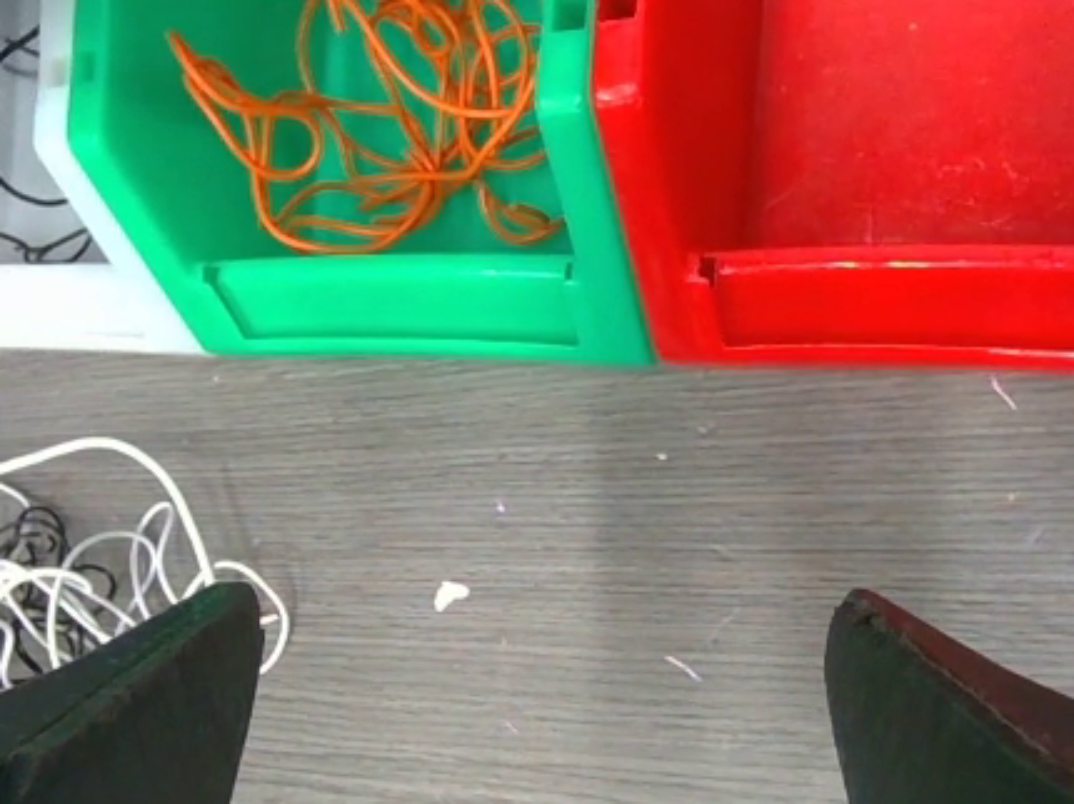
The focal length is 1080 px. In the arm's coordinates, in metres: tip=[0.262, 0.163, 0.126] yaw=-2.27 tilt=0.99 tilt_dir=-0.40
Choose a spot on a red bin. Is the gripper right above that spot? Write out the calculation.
Red bin: pixel (1015, 106)
Where the gripper would land: (742, 584)
Error right in the image: about 0.063 m
Error up in the image: about 0.102 m
Image right, in the arm's axes = (cos(yaw), sin(yaw)) = (cos(-2.27), sin(-2.27)) = (-0.644, -0.765)
Image up, in the arm's axes = (-sin(yaw), cos(yaw)) = (0.765, -0.644)
Move = error right * image right + error up * image up = 0.063 * (-0.644, -0.765) + 0.102 * (0.765, -0.644) = (0.037, -0.114) m
New position = tip + move = (0.262, 0.163) + (0.037, -0.114) = (0.299, 0.049) m
Distance to move = sqrt(0.037^2 + (-0.114)^2) = 0.120 m
Lined up (within 0.02 m)? 0.120 >= 0.02, so no
